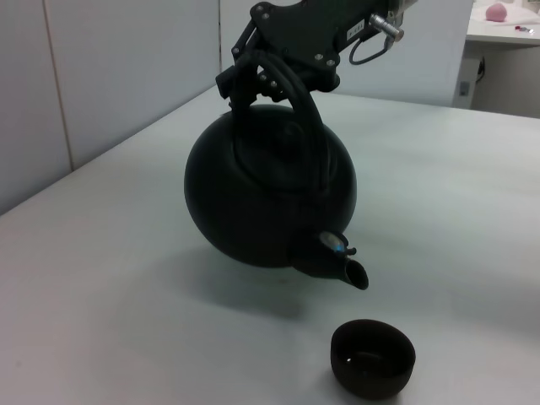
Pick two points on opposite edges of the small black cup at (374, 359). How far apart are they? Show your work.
Real size: about 4.9 cm
Opposite edges: (331, 359), (415, 359)
Size in the image = 415 - 331 = 84 px
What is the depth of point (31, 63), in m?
0.516
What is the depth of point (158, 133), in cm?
70.4
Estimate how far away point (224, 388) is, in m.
0.327
